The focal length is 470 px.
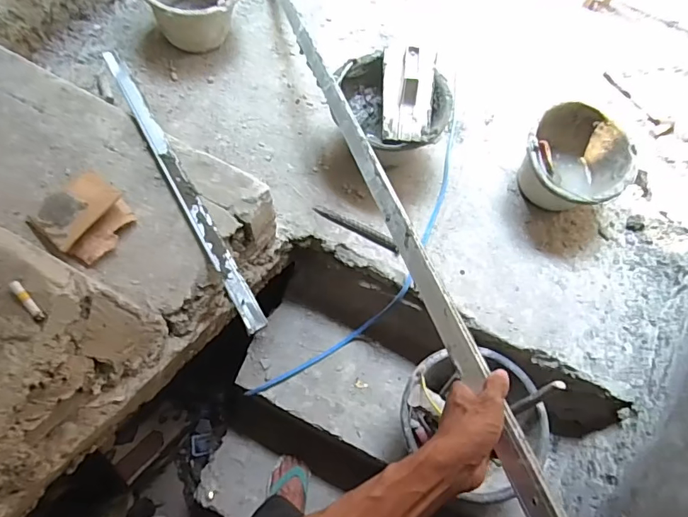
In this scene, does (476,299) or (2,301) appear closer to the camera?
(2,301)

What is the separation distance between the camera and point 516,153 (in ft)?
3.80

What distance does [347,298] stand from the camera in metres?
1.12

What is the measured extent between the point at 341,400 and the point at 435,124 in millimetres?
667

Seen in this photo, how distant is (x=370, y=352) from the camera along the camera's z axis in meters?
1.18

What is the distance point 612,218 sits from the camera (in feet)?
3.64

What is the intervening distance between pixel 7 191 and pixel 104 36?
0.65 meters

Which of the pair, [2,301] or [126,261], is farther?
[126,261]

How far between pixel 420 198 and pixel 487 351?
375 millimetres

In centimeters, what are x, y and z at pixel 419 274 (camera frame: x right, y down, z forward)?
(9.6, 2.0, 59.4)

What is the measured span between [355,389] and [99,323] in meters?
0.73

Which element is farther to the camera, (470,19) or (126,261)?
(470,19)

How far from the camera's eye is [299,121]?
1.16m

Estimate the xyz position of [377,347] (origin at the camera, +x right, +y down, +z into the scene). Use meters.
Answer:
(0.083, 0.223, 1.187)

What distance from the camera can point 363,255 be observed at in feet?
3.43

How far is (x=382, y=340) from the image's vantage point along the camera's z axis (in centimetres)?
118.7

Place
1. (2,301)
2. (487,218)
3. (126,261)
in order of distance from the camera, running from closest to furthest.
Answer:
(2,301), (126,261), (487,218)

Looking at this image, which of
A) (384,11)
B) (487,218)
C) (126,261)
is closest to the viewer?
(126,261)

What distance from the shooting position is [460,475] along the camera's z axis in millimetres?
401

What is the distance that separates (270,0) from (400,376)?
1059 mm

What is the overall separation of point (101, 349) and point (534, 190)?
96.3 centimetres

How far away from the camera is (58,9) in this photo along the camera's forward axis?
114.2cm

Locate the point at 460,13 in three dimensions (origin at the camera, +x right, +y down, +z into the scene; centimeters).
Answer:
(33.7, -70.9, 136.6)
